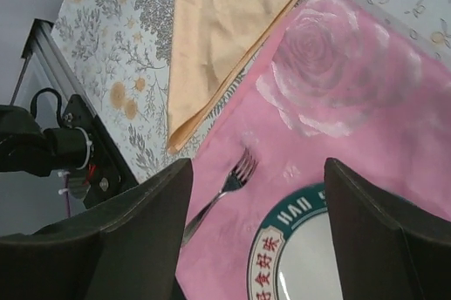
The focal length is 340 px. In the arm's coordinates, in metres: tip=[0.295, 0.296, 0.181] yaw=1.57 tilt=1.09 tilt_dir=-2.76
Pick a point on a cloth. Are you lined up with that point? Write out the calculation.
Cloth: at (336, 87)
Spot straight below the gripper: (370, 161)
Offset right in the image ≈ -0.025 m
Offset up in the image ≈ 0.061 m
Image right, in the arm's axes = (cos(yaw), sin(yaw)) = (cos(1.57), sin(1.57)) = (0.001, 1.000)
Image up, in the arm's axes = (-sin(yaw), cos(yaw)) = (-1.000, 0.001)
Move = offset right · image right + offset up · image up = -0.025 · (0.001, 1.000) + 0.061 · (-1.000, 0.001) = (-0.061, -0.025) m
New position = tip + move = (0.295, 0.296) + (-0.061, -0.025) = (0.234, 0.271) m
Length of the move = √((-0.061)² + (-0.025)²) = 0.066 m
Lined up (within 0.02 m)? 0.066 ≥ 0.02, so no
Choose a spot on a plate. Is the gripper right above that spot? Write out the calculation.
Plate: at (291, 273)
Spot straight below the gripper: (370, 161)
Offset right in the image ≈ -0.073 m
Offset up in the image ≈ -0.102 m
Image right, in the arm's axes = (cos(yaw), sin(yaw)) = (cos(1.57), sin(1.57)) = (0.001, 1.000)
Image up, in the arm's axes = (-sin(yaw), cos(yaw)) = (-1.000, 0.001)
Move = offset right · image right + offset up · image up = -0.073 · (0.001, 1.000) + (-0.102) · (-1.000, 0.001) = (0.102, -0.073) m
New position = tip + move = (0.295, 0.296) + (0.102, -0.073) = (0.397, 0.223) m
Length of the move = √(0.102² + (-0.073)²) = 0.125 m
Lined up (within 0.02 m)? 0.125 ≥ 0.02, so no
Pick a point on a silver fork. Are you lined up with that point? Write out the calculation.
Silver fork: at (241, 173)
Spot straight below the gripper: (370, 161)
Offset right in the image ≈ -0.136 m
Offset up in the image ≈ -0.015 m
Image right, in the arm's axes = (cos(yaw), sin(yaw)) = (cos(1.57), sin(1.57)) = (0.001, 1.000)
Image up, in the arm's axes = (-sin(yaw), cos(yaw)) = (-1.000, 0.001)
Move = offset right · image right + offset up · image up = -0.136 · (0.001, 1.000) + (-0.015) · (-1.000, 0.001) = (0.015, -0.136) m
New position = tip + move = (0.295, 0.296) + (0.015, -0.136) = (0.310, 0.160) m
Length of the move = √(0.015² + (-0.136)²) = 0.137 m
Lined up (within 0.02 m)? 0.137 ≥ 0.02, so no
